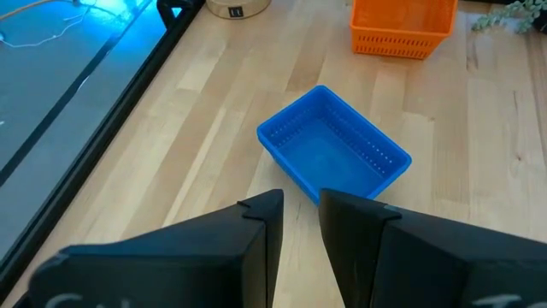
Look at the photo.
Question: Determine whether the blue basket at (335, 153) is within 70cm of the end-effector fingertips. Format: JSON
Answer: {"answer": true}

